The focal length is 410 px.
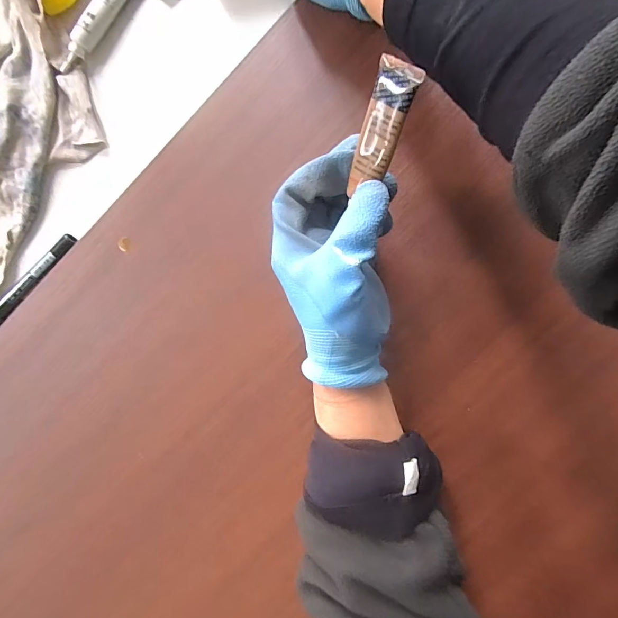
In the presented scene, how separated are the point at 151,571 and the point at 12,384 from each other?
0.684ft

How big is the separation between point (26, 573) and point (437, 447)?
39.4 centimetres

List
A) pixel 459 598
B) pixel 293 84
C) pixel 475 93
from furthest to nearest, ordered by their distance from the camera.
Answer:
pixel 293 84 > pixel 459 598 > pixel 475 93

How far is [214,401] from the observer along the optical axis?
356 mm

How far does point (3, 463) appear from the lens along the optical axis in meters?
0.381

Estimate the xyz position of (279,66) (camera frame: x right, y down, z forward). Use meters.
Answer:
(-0.025, -0.204, 0.337)

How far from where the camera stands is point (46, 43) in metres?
0.352

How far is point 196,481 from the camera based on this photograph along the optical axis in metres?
0.360

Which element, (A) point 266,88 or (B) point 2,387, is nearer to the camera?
(A) point 266,88

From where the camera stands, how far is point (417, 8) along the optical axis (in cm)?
23.3

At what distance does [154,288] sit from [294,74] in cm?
21.7

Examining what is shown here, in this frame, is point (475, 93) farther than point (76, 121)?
No

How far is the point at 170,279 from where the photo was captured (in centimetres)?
35.4

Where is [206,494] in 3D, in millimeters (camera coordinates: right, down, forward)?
(-88, 158, 360)

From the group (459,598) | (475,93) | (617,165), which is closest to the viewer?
(617,165)

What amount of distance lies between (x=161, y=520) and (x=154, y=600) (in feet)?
0.269

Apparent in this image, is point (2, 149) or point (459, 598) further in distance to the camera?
point (2, 149)

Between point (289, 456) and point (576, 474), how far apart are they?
0.792 feet

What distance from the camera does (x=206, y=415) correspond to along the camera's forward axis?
35.7cm

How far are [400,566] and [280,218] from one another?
9.21 inches

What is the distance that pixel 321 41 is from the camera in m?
0.330

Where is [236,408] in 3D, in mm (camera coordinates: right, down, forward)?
(-62, 84, 354)

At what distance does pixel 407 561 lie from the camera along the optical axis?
10.47 inches
